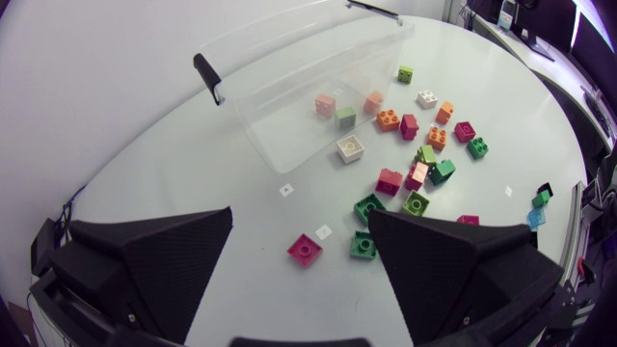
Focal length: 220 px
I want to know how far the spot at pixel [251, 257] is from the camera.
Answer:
269 mm
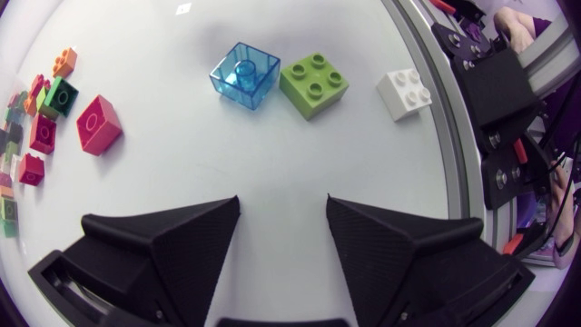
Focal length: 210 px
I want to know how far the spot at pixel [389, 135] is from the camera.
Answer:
133 mm
